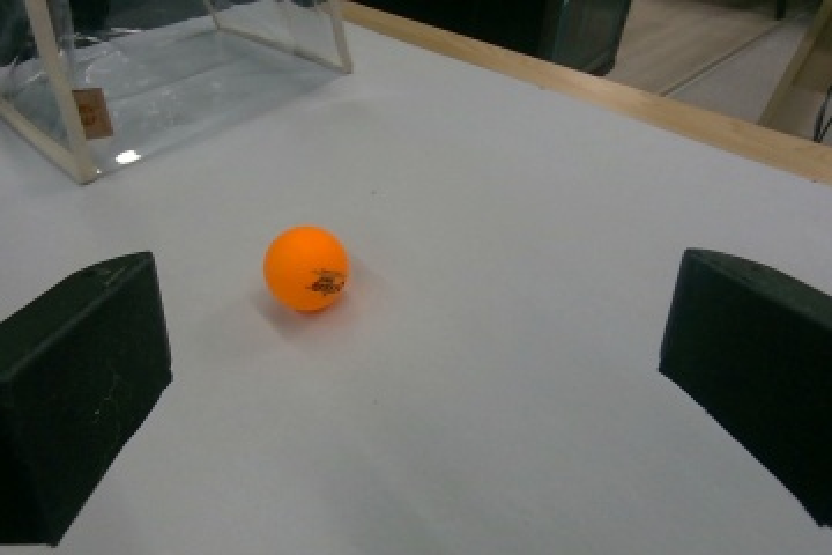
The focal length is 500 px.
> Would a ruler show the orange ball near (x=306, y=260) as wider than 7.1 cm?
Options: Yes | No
No
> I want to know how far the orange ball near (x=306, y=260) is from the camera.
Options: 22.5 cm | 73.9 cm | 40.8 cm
22.5 cm
